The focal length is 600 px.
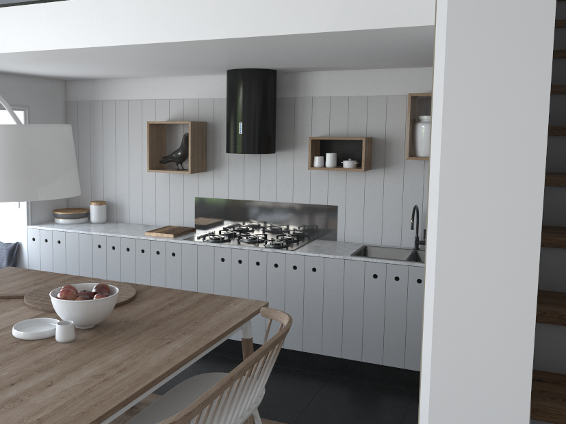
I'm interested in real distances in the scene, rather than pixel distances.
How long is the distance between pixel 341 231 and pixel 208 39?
2.33 metres

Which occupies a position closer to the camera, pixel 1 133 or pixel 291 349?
pixel 1 133

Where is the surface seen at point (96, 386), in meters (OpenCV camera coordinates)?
(-0.67, 0.63, 2.14)

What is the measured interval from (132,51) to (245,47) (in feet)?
2.42

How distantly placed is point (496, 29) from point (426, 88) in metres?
3.73

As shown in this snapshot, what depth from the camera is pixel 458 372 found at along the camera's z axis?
1189 mm

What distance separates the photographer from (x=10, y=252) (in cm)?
556

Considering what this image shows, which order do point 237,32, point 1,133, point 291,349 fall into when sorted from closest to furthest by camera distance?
point 1,133 < point 237,32 < point 291,349

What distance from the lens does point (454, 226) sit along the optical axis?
1.16 m

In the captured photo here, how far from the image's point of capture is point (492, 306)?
115 centimetres

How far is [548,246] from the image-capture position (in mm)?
2142

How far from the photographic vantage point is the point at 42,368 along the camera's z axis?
227cm

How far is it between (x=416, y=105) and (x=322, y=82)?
31.0 inches

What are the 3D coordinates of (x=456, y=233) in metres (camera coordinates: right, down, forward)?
(0.32, 0.04, 1.16)

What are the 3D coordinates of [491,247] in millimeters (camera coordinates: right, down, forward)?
(378, 65, 1141)

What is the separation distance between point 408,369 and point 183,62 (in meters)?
2.74

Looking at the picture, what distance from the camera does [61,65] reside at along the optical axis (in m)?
4.48

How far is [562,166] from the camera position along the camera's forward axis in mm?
2612

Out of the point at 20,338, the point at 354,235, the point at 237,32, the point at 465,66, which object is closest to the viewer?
the point at 465,66

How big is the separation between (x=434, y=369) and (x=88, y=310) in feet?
6.05

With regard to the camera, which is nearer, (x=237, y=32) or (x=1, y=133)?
(x=1, y=133)

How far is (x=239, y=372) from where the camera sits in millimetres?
2198

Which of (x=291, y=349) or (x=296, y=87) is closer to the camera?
(x=291, y=349)
